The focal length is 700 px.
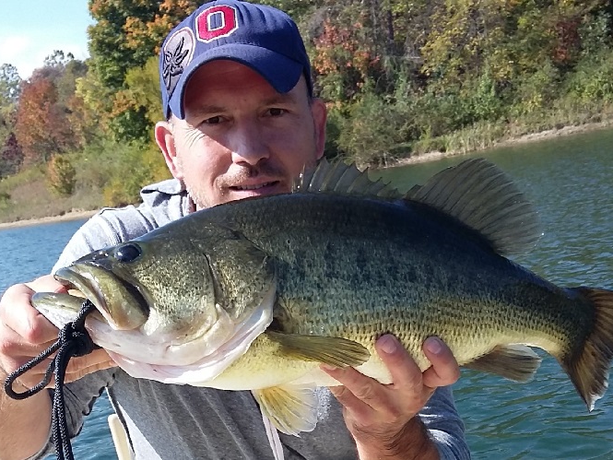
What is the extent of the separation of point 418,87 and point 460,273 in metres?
33.5

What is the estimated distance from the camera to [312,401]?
6.55ft

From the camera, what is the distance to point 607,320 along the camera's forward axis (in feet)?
7.57

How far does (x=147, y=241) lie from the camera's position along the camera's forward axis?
1859mm

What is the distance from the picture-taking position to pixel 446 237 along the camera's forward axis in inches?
82.3

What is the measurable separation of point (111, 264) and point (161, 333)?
0.21 meters

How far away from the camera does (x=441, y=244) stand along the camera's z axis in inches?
80.6

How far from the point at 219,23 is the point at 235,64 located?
0.19 meters

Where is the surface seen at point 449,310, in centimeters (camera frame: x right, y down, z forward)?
(40, 23, 197)

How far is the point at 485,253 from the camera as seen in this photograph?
2.14m

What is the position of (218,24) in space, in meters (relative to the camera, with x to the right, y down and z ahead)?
(-0.33, -0.78, 2.65)

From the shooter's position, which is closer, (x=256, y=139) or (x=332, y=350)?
(x=332, y=350)

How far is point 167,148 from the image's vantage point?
2928mm

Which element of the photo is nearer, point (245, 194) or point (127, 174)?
point (245, 194)

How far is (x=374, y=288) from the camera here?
6.19ft

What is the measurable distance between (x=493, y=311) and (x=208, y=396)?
110cm

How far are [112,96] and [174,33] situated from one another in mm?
33333

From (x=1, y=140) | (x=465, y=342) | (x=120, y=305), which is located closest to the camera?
(x=120, y=305)

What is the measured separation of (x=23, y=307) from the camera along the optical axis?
5.79 ft

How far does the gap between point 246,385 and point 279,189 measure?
94cm

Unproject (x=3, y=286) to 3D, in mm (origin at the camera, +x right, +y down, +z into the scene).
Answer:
(-7663, 1421, 17719)

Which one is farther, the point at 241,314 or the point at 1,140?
the point at 1,140

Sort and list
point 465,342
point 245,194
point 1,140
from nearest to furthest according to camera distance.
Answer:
point 465,342, point 245,194, point 1,140
